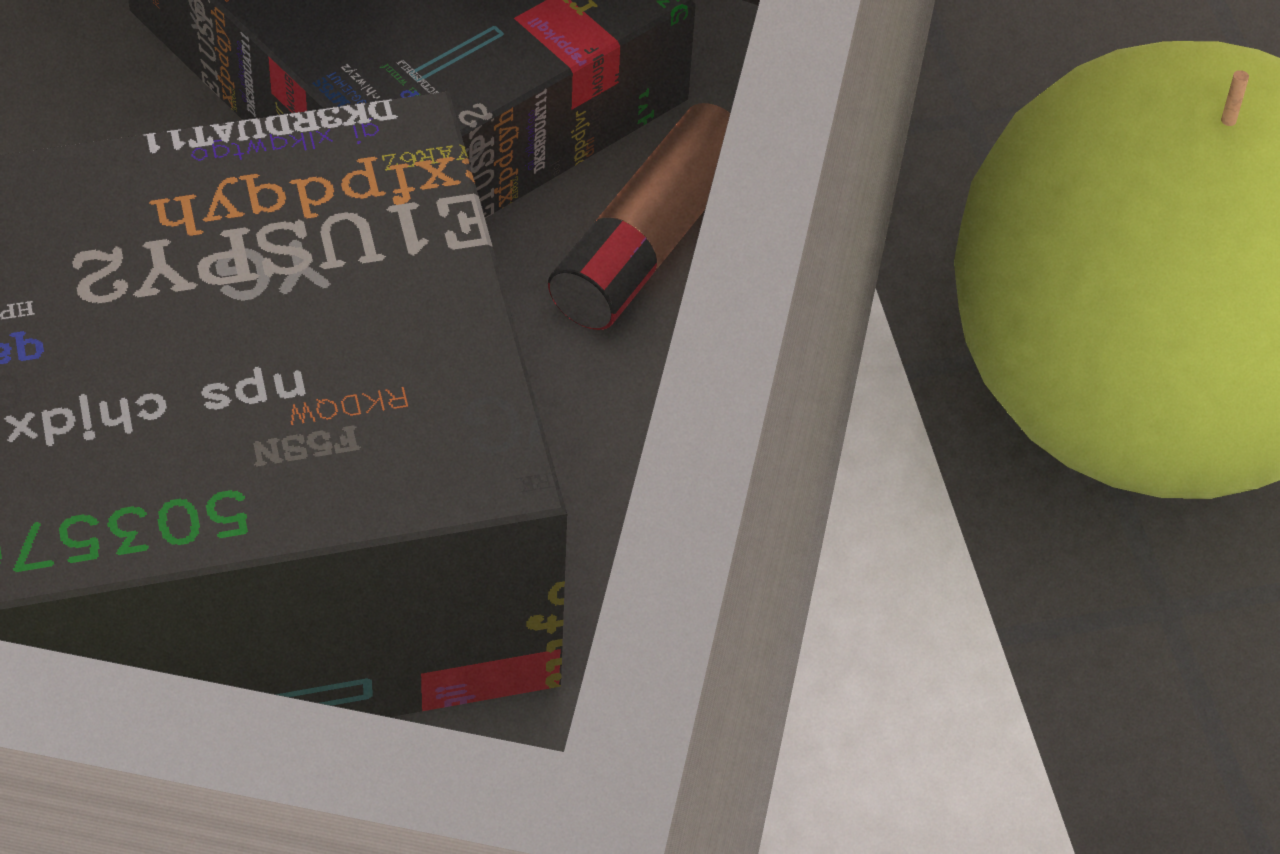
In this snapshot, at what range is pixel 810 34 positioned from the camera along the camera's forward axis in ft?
0.902

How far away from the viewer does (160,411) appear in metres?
0.457

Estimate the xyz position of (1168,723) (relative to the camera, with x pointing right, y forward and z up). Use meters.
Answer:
(0.088, 0.493, -0.050)

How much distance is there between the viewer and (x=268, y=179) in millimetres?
488

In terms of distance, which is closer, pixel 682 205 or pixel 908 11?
pixel 908 11

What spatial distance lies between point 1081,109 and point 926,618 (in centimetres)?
9.0

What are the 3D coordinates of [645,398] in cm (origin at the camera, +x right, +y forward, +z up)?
(0.1, 52.6, 0.5)

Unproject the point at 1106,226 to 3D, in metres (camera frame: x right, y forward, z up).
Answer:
(0.075, 0.474, 0.032)

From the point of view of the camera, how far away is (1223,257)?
0.469m

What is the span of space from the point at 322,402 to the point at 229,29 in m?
0.115

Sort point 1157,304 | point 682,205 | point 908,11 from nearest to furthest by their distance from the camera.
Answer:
point 908,11
point 1157,304
point 682,205

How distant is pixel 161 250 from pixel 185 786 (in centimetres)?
26.5

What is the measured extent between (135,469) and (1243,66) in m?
0.193

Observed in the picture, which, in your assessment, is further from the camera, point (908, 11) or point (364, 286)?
point (364, 286)

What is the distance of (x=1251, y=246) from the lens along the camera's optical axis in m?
0.469

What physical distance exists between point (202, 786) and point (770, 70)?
9.0 centimetres

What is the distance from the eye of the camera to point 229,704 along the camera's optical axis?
227 mm

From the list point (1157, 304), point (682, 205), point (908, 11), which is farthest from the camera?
point (682, 205)

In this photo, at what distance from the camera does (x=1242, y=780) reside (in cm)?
48.7

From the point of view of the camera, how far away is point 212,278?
474 mm

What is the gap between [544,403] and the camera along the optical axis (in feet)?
1.721

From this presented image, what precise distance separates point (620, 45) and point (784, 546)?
0.219 m

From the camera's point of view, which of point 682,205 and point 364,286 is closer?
point 364,286
